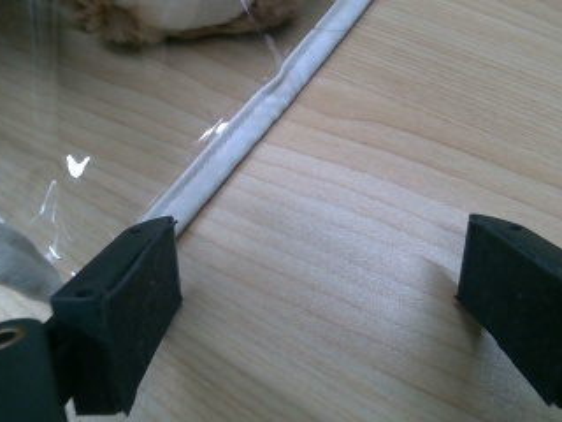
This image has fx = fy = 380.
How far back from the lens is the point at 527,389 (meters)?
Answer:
0.091 m.
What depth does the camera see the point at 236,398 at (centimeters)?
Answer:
9.2 cm.
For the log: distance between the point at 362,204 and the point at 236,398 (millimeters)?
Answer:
65 mm.
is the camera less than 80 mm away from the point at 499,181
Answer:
No.
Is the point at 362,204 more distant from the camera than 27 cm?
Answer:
No.
